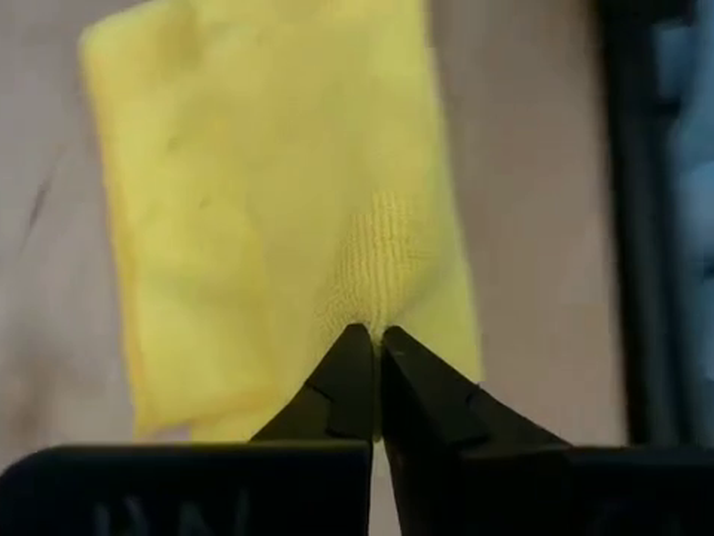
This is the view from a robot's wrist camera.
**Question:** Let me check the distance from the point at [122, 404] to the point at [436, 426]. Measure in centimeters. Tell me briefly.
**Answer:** approx 15.1 centimeters

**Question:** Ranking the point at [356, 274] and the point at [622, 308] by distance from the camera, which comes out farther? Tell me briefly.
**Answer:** The point at [622, 308], by depth.

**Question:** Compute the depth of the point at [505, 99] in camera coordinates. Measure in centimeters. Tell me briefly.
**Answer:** 20.9 centimeters or so.

